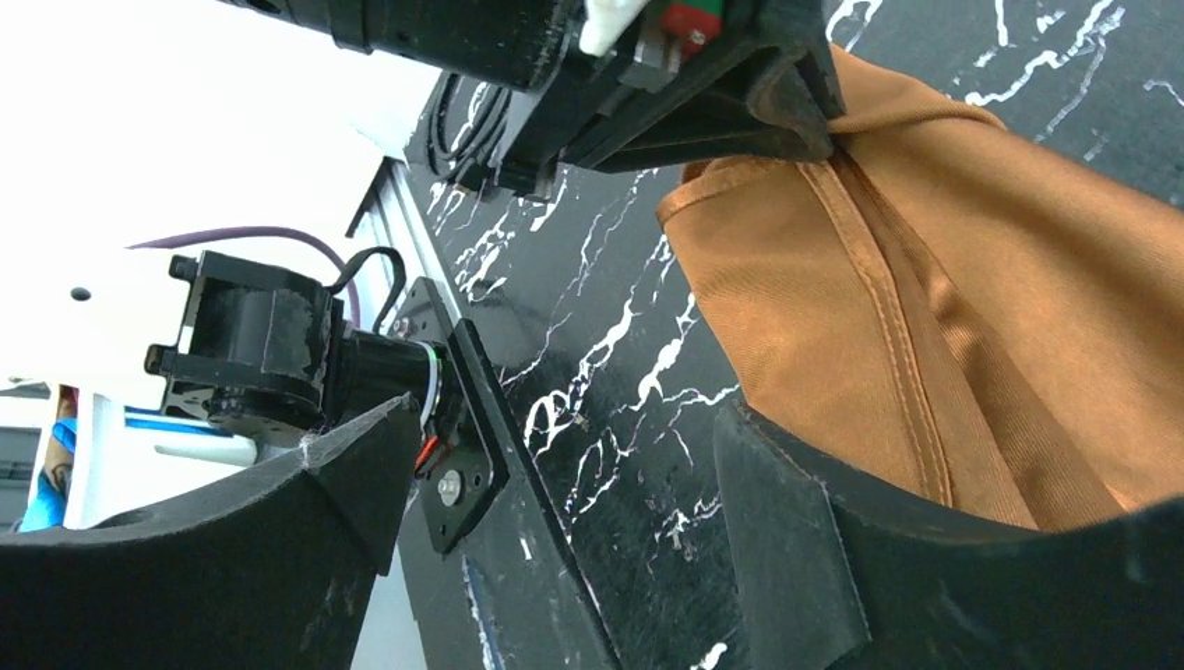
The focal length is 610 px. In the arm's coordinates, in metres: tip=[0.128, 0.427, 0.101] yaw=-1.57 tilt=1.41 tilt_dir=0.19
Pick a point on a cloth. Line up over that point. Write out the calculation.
Cloth: pixel (934, 278)
Spot straight below the gripper: (756, 463)
Offset right in the image ~ 0.068 m
Offset up in the image ~ 0.037 m
Image right, in the arm's axes = (cos(yaw), sin(yaw)) = (cos(-1.57), sin(-1.57)) = (0.001, -1.000)
Image up, in the arm's axes = (-sin(yaw), cos(yaw)) = (1.000, 0.001)
Move = offset right * image right + offset up * image up = 0.068 * (0.001, -1.000) + 0.037 * (1.000, 0.001) = (0.037, -0.068) m
Goal = tip + move = (0.128, 0.427) + (0.037, -0.068) = (0.165, 0.359) m
Distance to move = sqrt(0.037**2 + (-0.068)**2) = 0.077 m
Lined up before the move (within 0.02 m)? 0.077 >= 0.02, so no
